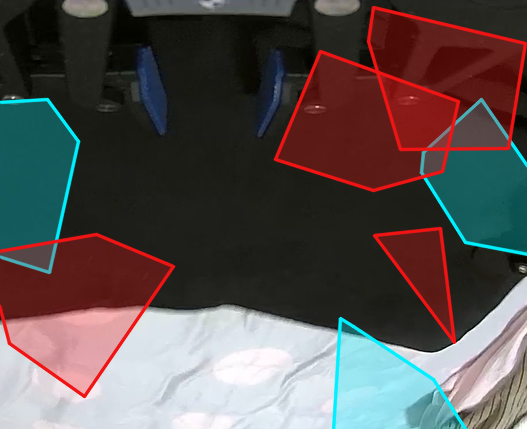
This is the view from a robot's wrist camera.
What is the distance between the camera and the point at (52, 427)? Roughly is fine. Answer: 43 centimeters
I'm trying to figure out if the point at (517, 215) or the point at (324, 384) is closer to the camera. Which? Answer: the point at (517, 215)
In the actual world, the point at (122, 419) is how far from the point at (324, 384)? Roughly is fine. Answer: 23 centimeters
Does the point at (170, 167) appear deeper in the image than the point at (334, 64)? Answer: yep
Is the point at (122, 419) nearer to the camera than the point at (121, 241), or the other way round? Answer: the point at (121, 241)
